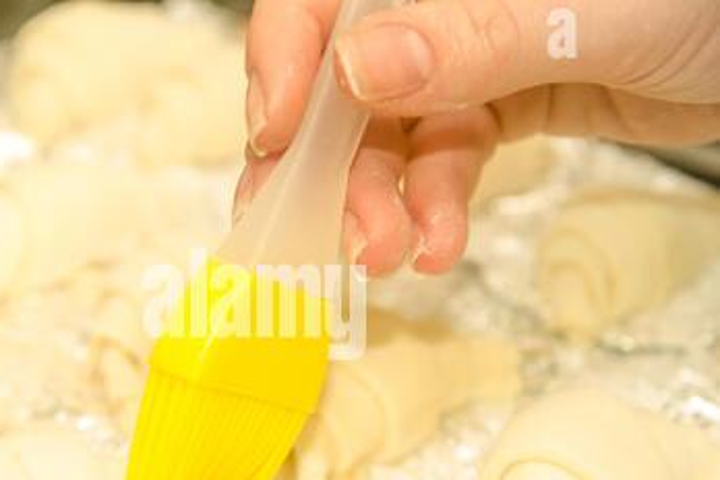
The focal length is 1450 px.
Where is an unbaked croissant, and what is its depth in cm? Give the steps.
Pixel: (350, 392)
Opposite edges: (98, 379), (512, 396)
Apparent size = √((512 − 98)² + (396 − 379)²) = 414 px
Physical size ≈ 9.9 cm
Depth = focal length × physical size / apparent size = 1450 × 9.9 / 414 = 34.7 cm
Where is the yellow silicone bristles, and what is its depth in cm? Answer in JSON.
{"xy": [220, 402], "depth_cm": 28.0}
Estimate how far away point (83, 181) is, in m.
0.412
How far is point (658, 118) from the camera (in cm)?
34.2
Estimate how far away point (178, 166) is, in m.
0.458
